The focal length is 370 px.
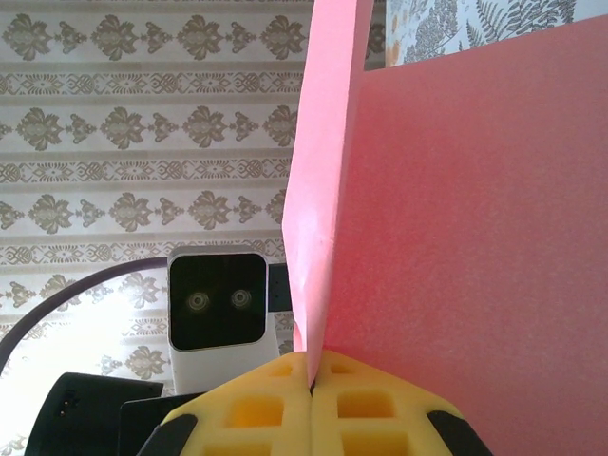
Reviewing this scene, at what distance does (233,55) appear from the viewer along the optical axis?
60.5cm

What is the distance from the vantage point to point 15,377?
0.67 m

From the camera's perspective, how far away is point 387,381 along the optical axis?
72 millimetres

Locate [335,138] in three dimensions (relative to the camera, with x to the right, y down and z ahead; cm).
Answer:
(0.6, -1.7, 7.2)

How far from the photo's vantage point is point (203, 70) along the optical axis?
606 mm

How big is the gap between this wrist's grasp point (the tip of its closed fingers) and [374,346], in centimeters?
2.1

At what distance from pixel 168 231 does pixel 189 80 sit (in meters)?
0.26

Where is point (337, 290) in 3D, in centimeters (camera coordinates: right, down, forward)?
(0.9, 1.8, 10.8)

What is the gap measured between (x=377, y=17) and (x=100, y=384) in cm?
62.3

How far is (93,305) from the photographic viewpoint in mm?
654

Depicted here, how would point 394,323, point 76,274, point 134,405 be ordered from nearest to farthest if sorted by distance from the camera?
point 394,323 < point 134,405 < point 76,274

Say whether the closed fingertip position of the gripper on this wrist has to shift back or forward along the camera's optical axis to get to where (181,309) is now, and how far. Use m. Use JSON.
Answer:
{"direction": "forward", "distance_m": 0.065}

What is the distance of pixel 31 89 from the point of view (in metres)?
0.59

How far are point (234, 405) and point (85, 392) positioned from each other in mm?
186

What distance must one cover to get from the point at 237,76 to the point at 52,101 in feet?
0.99

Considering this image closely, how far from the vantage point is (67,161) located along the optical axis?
61.6 cm

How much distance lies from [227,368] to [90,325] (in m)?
0.62

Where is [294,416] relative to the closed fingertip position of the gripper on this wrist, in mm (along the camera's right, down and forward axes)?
(-3, -4, -32)

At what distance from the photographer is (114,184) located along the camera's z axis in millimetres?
627

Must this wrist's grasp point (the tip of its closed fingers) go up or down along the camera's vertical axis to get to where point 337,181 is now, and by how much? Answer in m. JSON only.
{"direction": "up", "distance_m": 0.044}

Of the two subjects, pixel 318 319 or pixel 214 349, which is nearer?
pixel 318 319

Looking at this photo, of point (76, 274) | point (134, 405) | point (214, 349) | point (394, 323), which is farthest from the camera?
point (76, 274)

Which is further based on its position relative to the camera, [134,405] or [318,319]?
[134,405]

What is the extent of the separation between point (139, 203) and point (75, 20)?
0.30 m

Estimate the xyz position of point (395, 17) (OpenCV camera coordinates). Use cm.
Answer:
(12.2, -28.8, 50.4)

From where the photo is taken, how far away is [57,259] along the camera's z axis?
64.2cm

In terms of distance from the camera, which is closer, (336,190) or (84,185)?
(336,190)
